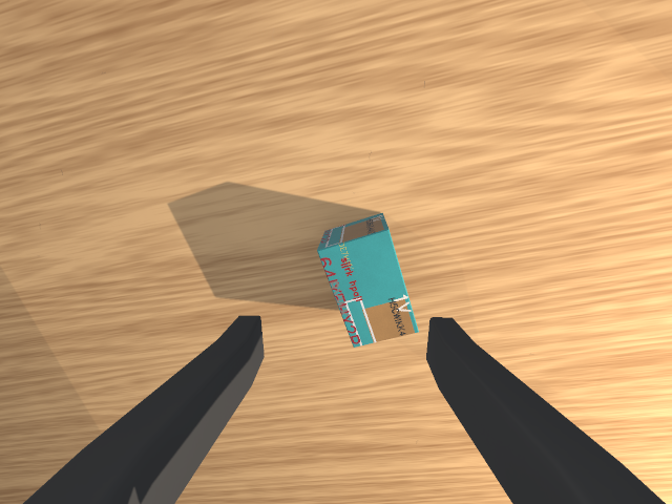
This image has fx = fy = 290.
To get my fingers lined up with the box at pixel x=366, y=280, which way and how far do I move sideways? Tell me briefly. 16 mm right, more or less.
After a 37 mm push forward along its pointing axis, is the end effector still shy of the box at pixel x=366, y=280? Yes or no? Yes.
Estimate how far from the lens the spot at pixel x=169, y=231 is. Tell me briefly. It's roughly 270 mm from the lens.
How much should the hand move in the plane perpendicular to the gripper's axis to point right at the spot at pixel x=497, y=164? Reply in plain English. 119 mm right and 71 mm up in the gripper's own frame.
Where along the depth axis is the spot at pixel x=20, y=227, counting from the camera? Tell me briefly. 279 mm.
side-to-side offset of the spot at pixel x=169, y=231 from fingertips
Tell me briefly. 161 mm left, approximately.
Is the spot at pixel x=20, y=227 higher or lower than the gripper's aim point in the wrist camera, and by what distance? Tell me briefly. A correction of 14 mm up.
